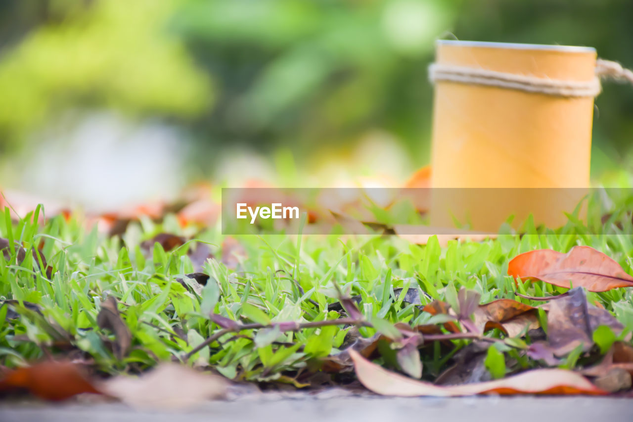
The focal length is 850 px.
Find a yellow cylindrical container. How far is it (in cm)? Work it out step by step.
Position in the image: (510, 135)
Edge pixels: (478, 229), (540, 46)
Span in pixels = √((540 − 478)² + (229 − 46)²) = 193 px
Physical span ≈ 10.1 cm
Distance from the camera = focal length × physical span ÷ span in pixels = 850 × 10.1 ÷ 193 = 44.5 cm
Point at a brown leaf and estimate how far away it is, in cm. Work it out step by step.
Position in the image: (495, 386)
Edge pixels: (359, 379), (604, 392)
Span in pixels = √((604 − 359)² + (392 − 379)²) = 245 px
Physical span ≈ 8.7 cm
Distance from the camera = focal length × physical span ÷ span in pixels = 850 × 8.7 ÷ 245 = 30.2 cm
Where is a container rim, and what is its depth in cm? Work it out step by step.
Position in the image: (519, 45)
Edge pixels: (435, 42), (595, 49)
Span in pixels = √((595 − 435)² + (49 − 42)²) = 160 px
Physical span ≈ 8.2 cm
Distance from the camera = focal length × physical span ÷ span in pixels = 850 × 8.2 ÷ 160 = 43.6 cm
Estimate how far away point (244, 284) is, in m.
0.364
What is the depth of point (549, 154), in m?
0.440
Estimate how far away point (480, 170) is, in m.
0.451
